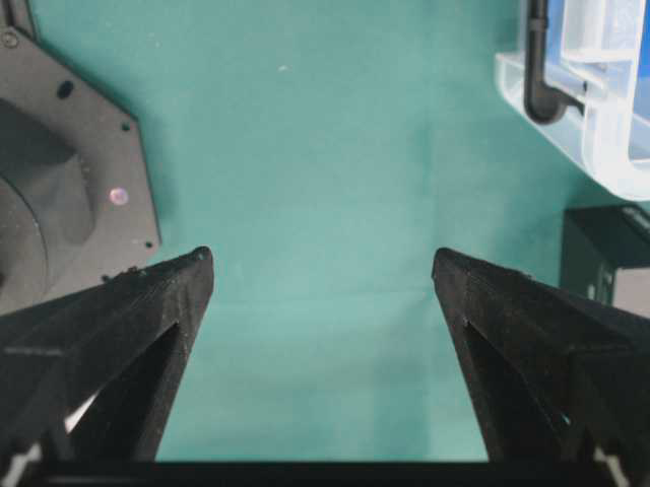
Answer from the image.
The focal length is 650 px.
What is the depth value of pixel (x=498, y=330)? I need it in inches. about 4.6 inches
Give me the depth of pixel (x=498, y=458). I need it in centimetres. about 12.2 centimetres
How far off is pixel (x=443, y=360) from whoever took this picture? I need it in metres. about 0.490 metres
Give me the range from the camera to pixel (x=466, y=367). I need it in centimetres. about 14.0 centimetres
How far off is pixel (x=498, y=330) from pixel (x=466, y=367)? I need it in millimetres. about 26 millimetres
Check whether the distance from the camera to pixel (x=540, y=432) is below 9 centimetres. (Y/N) N
